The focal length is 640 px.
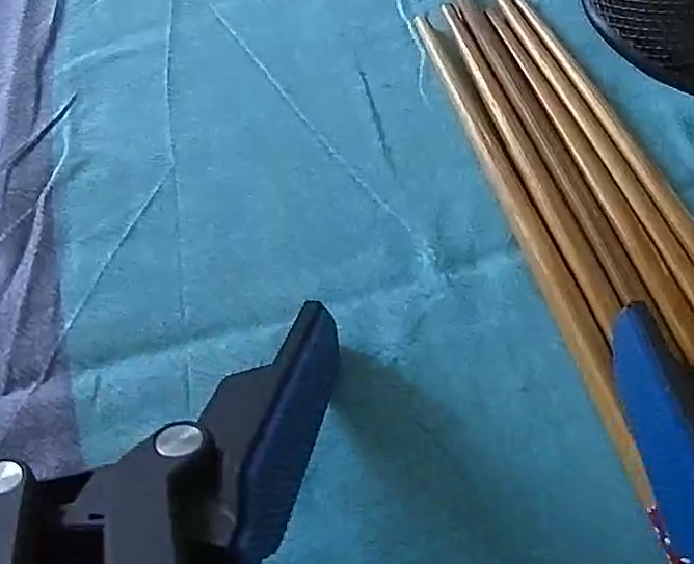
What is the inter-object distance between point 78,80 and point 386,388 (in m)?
0.112

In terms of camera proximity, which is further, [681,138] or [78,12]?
[78,12]

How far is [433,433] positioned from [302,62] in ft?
0.312

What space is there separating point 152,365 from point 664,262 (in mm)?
105

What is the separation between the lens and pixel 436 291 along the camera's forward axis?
124 millimetres

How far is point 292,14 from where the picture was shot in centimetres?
16.2

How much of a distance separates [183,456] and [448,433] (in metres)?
0.050

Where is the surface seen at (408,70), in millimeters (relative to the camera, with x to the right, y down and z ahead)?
(15, -52, 151)

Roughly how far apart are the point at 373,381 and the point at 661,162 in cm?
8.6

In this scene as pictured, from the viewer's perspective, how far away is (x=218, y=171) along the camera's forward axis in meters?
0.138

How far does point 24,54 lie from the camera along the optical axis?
0.516ft

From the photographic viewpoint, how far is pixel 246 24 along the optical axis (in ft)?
0.526

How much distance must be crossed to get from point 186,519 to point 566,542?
64mm

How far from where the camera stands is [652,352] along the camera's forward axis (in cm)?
9.2

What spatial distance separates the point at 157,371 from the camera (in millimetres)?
118

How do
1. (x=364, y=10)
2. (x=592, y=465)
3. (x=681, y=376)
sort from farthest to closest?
(x=364, y=10)
(x=592, y=465)
(x=681, y=376)

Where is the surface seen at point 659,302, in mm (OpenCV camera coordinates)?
(61, 6, 117)

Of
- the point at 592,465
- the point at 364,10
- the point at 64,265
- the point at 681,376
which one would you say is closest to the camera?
the point at 681,376

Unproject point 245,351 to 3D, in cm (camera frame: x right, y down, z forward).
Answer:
(-1.9, 1.3, 11.9)

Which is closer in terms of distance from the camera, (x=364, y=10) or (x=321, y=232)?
(x=321, y=232)

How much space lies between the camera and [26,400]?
115 millimetres

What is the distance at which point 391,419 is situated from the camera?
11.2 cm

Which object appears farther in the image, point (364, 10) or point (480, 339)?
point (364, 10)
